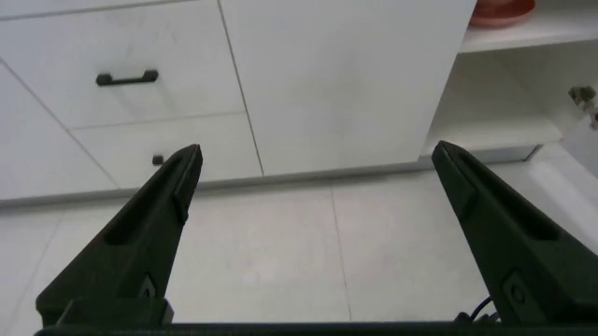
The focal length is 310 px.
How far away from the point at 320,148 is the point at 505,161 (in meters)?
0.57

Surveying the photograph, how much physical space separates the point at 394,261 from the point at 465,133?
1.165 feet

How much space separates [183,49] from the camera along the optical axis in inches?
16.79

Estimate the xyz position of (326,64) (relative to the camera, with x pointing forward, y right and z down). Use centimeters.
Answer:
(47.1, 4.3, -16.6)

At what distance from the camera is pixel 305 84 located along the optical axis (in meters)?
0.49

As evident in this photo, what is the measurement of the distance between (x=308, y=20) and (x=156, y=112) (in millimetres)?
294

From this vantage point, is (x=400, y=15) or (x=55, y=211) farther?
(x=55, y=211)

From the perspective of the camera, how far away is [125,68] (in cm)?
44.3

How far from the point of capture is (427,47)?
1.533ft

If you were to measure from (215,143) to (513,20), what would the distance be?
0.58m

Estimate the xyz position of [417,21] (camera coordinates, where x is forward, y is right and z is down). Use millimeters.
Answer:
(428, 168, -214)

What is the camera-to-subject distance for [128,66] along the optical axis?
0.44 metres

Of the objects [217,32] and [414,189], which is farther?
[414,189]

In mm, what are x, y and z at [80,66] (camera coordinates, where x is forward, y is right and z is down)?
(435, -317, -153)

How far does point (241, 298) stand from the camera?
644 millimetres

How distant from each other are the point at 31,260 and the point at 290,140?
67.9 cm

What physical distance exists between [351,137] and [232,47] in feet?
0.98

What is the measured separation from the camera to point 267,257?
69.6 centimetres

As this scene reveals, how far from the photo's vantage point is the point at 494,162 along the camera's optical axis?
2.738 ft

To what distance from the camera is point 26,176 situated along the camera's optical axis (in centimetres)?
62.4
